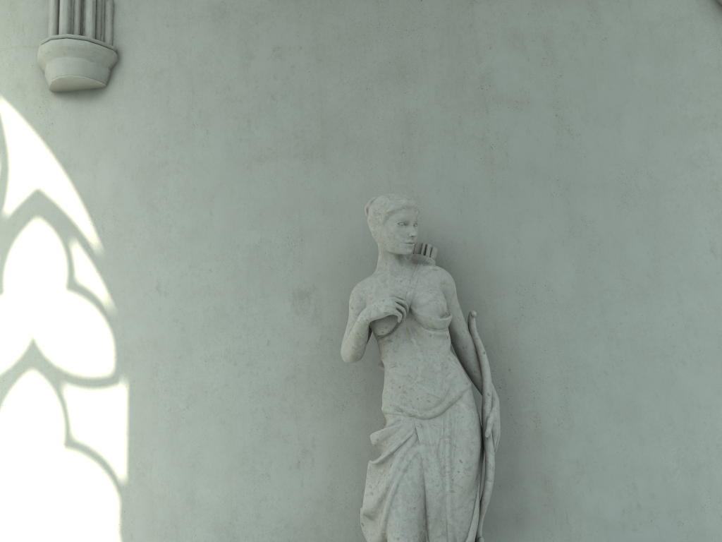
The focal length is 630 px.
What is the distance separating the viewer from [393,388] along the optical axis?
11.1ft

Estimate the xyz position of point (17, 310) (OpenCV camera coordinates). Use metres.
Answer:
(-2.30, 0.26, 4.20)

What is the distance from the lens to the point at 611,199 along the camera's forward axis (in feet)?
12.9

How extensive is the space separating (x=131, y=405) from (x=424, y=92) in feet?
9.17

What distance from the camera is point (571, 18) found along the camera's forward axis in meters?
4.14

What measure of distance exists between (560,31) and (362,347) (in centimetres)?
250

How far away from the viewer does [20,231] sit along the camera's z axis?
169 inches

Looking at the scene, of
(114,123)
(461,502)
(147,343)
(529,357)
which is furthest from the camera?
(114,123)

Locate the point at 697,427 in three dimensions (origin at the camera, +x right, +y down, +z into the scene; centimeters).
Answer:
(197, 91, 365)

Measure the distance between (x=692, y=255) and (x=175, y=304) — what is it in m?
3.26

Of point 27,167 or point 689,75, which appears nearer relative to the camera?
point 689,75

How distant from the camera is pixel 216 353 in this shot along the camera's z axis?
4012 millimetres

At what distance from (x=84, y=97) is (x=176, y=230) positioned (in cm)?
121

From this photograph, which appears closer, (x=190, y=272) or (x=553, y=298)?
(x=553, y=298)

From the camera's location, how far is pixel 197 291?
409 cm

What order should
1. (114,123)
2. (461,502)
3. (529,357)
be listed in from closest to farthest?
1. (461,502)
2. (529,357)
3. (114,123)

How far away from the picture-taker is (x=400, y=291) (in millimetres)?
3440

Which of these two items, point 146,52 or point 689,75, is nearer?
point 689,75

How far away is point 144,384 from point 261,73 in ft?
7.29

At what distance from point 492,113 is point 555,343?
1.53 metres

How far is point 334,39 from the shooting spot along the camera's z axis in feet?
14.1

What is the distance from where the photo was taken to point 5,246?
428 centimetres

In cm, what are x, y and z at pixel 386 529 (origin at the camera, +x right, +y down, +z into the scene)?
(13, 131, 318)
